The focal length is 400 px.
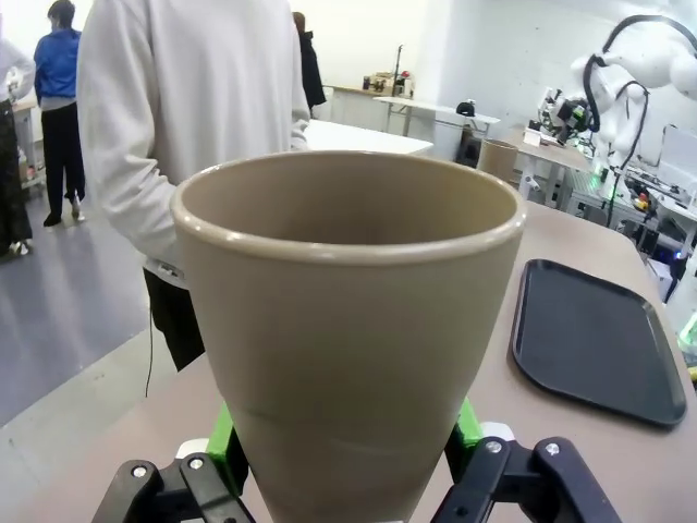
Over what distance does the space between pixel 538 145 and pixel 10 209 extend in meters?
3.279

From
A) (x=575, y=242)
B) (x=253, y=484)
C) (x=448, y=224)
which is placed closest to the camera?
(x=448, y=224)

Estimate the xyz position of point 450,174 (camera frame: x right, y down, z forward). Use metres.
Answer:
(0.028, -0.025, 0.102)

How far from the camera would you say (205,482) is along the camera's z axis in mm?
81

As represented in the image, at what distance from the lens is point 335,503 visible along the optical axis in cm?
9.1

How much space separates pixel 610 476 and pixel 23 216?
2.813 m

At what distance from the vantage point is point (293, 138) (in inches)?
29.09

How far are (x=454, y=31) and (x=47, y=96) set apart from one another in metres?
3.787

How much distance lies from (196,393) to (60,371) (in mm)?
1488

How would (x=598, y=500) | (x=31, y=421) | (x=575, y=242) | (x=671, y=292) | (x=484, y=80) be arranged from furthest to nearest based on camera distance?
(x=484, y=80)
(x=671, y=292)
(x=31, y=421)
(x=575, y=242)
(x=598, y=500)

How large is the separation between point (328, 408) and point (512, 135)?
8.672 ft

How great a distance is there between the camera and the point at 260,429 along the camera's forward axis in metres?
0.079

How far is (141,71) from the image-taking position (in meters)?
0.417

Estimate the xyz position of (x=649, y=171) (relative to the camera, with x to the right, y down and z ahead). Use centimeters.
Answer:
(219.1, -68.2, 218.9)

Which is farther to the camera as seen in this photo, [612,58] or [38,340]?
[38,340]

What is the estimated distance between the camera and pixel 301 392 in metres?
0.067

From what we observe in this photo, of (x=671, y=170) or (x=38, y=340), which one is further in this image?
(x=671, y=170)

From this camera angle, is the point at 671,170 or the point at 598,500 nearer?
the point at 598,500

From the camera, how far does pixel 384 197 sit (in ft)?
0.379

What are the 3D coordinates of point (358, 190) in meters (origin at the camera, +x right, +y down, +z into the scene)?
(0.004, -0.023, 0.116)

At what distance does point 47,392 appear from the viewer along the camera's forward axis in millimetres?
1220

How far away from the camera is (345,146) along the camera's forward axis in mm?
1324

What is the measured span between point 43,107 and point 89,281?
1.247 metres
